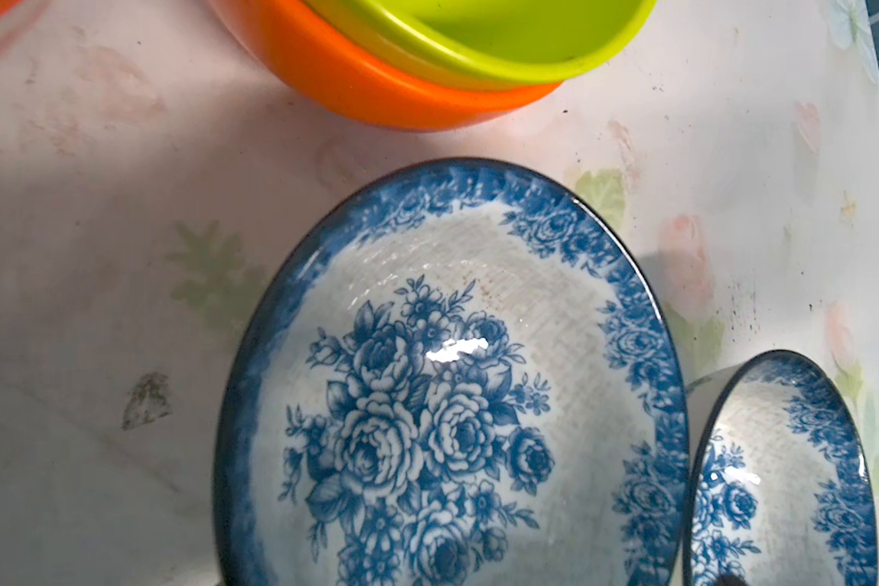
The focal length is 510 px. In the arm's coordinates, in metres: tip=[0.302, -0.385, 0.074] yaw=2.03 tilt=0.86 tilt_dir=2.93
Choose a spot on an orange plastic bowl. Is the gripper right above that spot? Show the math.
Orange plastic bowl: at (281, 30)
Going straight down, the gripper lands at: (351, 519)
Offset right in the image ≈ -0.038 m
Offset up in the image ≈ 0.097 m
Image right, in the arm's axes = (cos(yaw), sin(yaw)) = (cos(2.03), sin(2.03)) = (-0.443, 0.896)
Image up, in the arm's axes = (-sin(yaw), cos(yaw)) = (-0.896, -0.443)
Move = offset right × image right + offset up × image up = -0.038 × (-0.443, 0.896) + 0.097 × (-0.896, -0.443) = (-0.070, -0.077) m
Target = tip + move = (0.302, -0.385) + (-0.070, -0.077) = (0.232, -0.462) m
Distance to move = √((-0.070)² + (-0.077)²) = 0.104 m
Lined up (within 0.02 m)? 0.104 ≥ 0.02, so no
